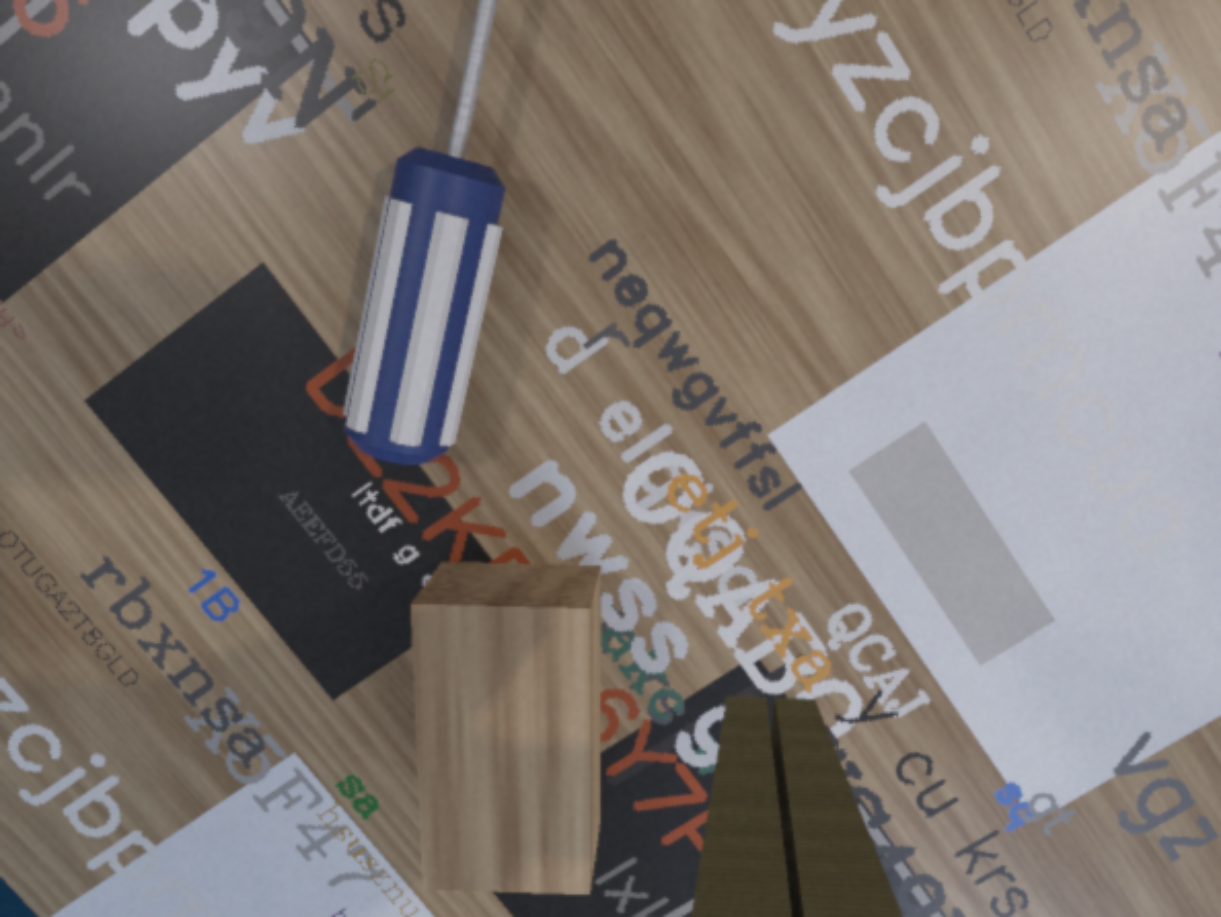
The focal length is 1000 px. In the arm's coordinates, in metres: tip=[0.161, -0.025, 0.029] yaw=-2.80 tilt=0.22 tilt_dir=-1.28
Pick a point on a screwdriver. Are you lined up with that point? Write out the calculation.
Screwdriver: at (428, 286)
Spot straight below the gripper: (728, 500)
Offset right in the image ≈ -0.056 m
Offset up in the image ≈ 0.044 m
Image right, in the arm's axes = (cos(yaw), sin(yaw)) = (cos(-2.80), sin(-2.80)) = (-0.942, -0.335)
Image up, in the arm's axes = (-sin(yaw), cos(yaw)) = (0.335, -0.942)
Move = offset right * image right + offset up * image up = -0.056 * (-0.942, -0.335) + 0.044 * (0.335, -0.942) = (0.067, -0.023) m
New position = tip + move = (0.161, -0.025) + (0.067, -0.023) = (0.228, -0.048) m
Length of the move = sqrt(0.067^2 + (-0.023)^2) = 0.071 m
Lined up (within 0.02 m)? 0.071 >= 0.02, so no
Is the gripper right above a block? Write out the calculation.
Block: at (508, 726)
Spot straight below the gripper: (728, 500)
Offset right in the image ≈ -0.043 m
Offset up in the image ≈ -0.040 m
Image right, in the arm's axes = (cos(yaw), sin(yaw)) = (cos(-2.80), sin(-2.80)) = (-0.942, -0.335)
Image up, in the arm's axes = (-sin(yaw), cos(yaw)) = (0.335, -0.942)
Move = offset right * image right + offset up * image up = -0.043 * (-0.942, -0.335) + (-0.040) * (0.335, -0.942) = (0.027, 0.052) m
New position = tip + move = (0.161, -0.025) + (0.027, 0.052) = (0.188, 0.027) m
Length of the move = sqrt(0.027^2 + 0.052^2) = 0.059 m
Lined up (within 0.02 m)? 0.059 >= 0.02, so no
